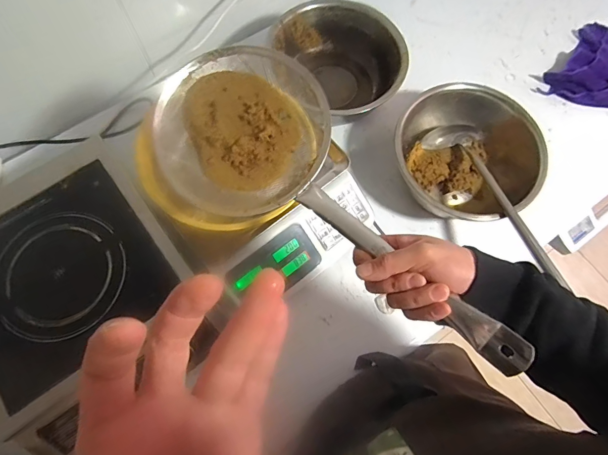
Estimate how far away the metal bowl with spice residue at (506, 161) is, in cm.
81.0
